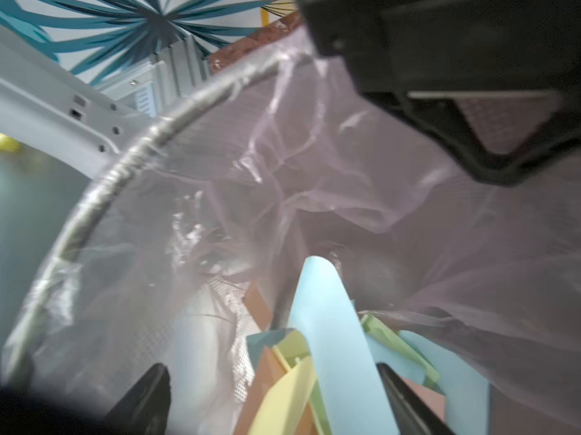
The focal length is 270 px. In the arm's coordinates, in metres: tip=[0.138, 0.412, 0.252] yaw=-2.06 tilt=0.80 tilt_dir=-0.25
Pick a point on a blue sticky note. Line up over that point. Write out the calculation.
Blue sticky note: pixel (463, 385)
Going straight down, the gripper lands at: (318, 334)
Offset right in the image ≈ 0.102 m
Offset up in the image ≈ -0.021 m
Image right, in the arm's axes = (cos(yaw), sin(yaw)) = (cos(-2.06), sin(-2.06)) = (-0.470, -0.883)
Image up, in the arm's axes = (-sin(yaw), cos(yaw)) = (0.883, -0.470)
Move = offset right × image right + offset up × image up = 0.102 × (-0.470, -0.883) + (-0.021) × (0.883, -0.470) = (-0.066, -0.080) m
Goal = tip + move = (0.138, 0.412) + (-0.066, -0.080) = (0.072, 0.332) m
Distance to move = √((-0.066)² + (-0.080)²) = 0.104 m
Lined up before moving (within 0.02 m)? 0.104 ≥ 0.02, so no
